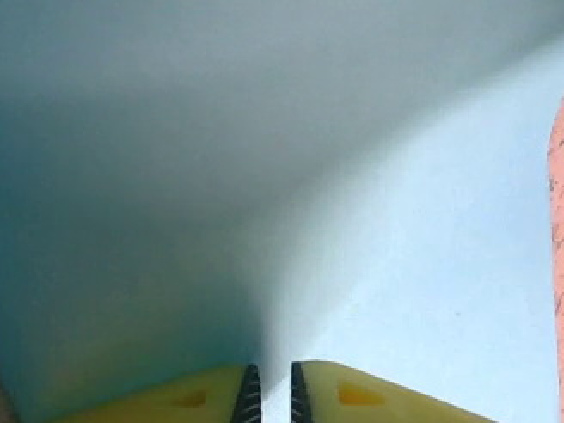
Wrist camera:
The surface at <171, 117> is at a depth of 2.8in.
Straight-line distance, the surface at <487, 372> to the surface at <33, 334>: 4.2in.
Between the surface at <33, 334> and the surface at <454, 382>, the object deeper in the scene is the surface at <454, 382>.
The surface at <368, 303> and the surface at <171, 117> sit about 2.0in from each other.
The camera sees the surface at <368, 303> at a depth of 4.3in.
